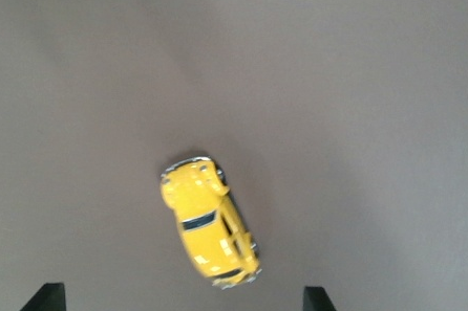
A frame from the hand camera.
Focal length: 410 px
- the car forward offset from the fingertips along the tool axis: 13.4 centimeters.
- L/R offset from the jaws to the car: Right 1.8 centimeters.
